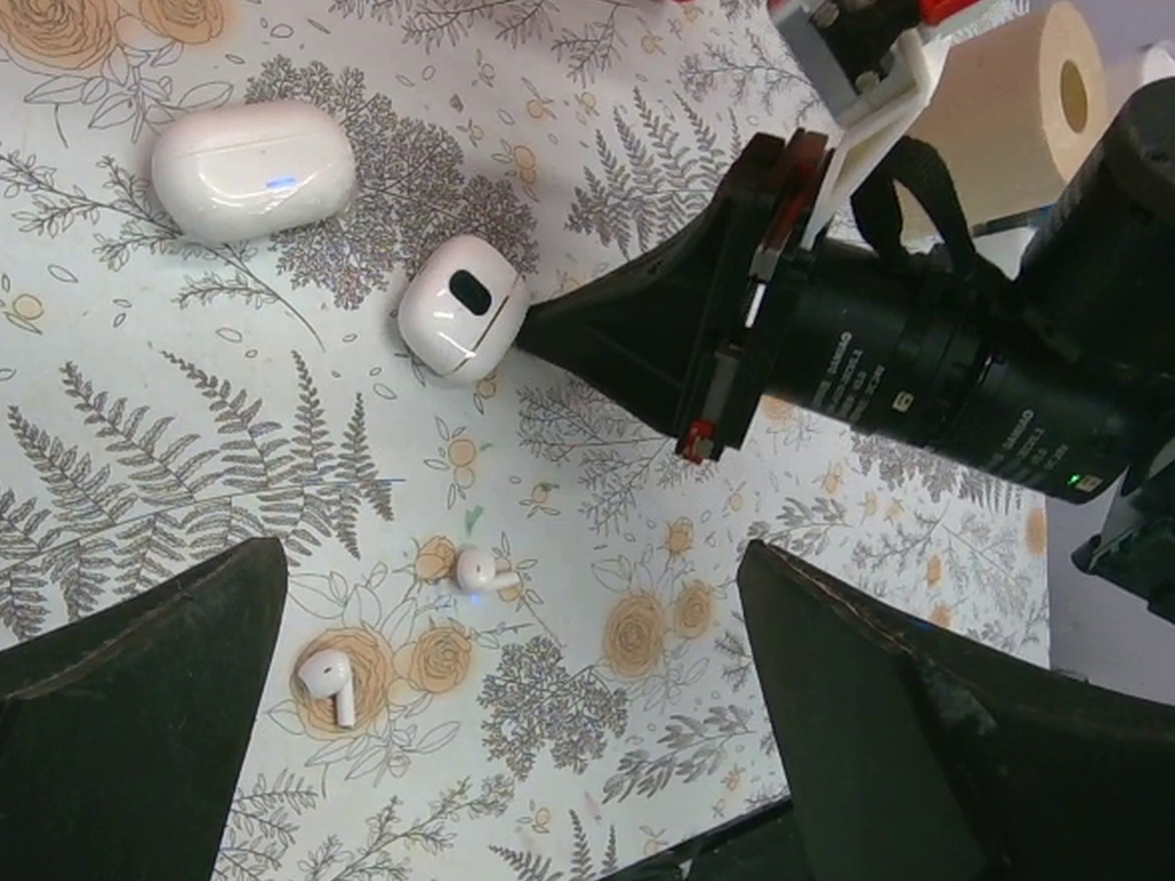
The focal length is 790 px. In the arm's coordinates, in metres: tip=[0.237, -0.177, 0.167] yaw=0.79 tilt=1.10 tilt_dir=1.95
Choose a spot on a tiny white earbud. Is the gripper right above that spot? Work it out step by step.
Tiny white earbud: at (324, 674)
Spot straight below the gripper: (245, 546)
Gap right in the picture ≈ 0.025 m
Gap up in the picture ≈ -0.044 m
Picture right, in the arm's axes = (cos(yaw), sin(yaw)) = (cos(0.79), sin(0.79)) = (0.704, 0.710)
Picture up, in the arm's axes = (-sin(yaw), cos(yaw)) = (-0.710, 0.704)
Move = gap right × picture right + gap up × picture up = 0.025 × (0.704, 0.710) + (-0.044) × (-0.710, 0.704) = (0.049, -0.013) m
New position = tip + move = (0.237, -0.177) + (0.049, -0.013) = (0.286, -0.190) m
Distance to move = √(0.049² + (-0.013)²) = 0.051 m
Lined up (within 0.02 m)? 0.051 ≥ 0.02, so no
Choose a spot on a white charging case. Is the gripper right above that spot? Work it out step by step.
White charging case: at (252, 170)
Spot straight below the gripper: (245, 546)
Gap right in the picture ≈ -0.012 m
Gap up in the picture ≈ 0.117 m
Picture right, in the arm's axes = (cos(yaw), sin(yaw)) = (cos(0.79), sin(0.79)) = (0.704, 0.710)
Picture up, in the arm's axes = (-sin(yaw), cos(yaw)) = (-0.710, 0.704)
Move = gap right × picture right + gap up × picture up = -0.012 × (0.704, 0.710) + 0.117 × (-0.710, 0.704) = (-0.092, 0.074) m
New position = tip + move = (0.237, -0.177) + (-0.092, 0.074) = (0.145, -0.103) m
Distance to move = √((-0.092)² + 0.074²) = 0.118 m
Lined up (within 0.02 m)? 0.118 ≥ 0.02, so no
